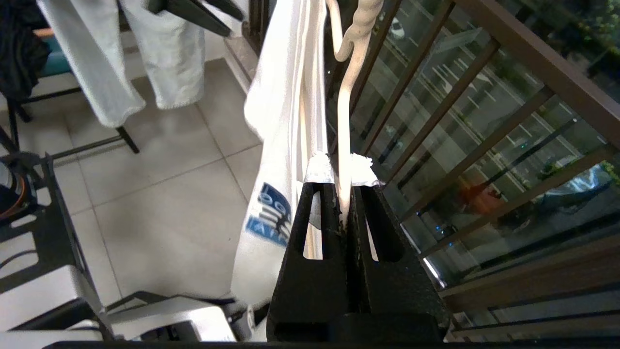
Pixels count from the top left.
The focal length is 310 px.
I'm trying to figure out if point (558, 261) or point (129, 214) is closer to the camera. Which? Point (558, 261) and point (129, 214) differ in depth, and the closer of them is point (558, 261).
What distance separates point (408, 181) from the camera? In camera coordinates, point (408, 181) has a depth of 959mm.
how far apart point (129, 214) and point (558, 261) Point (558, 261) lies at a distance from point (129, 214) of about 1507mm.
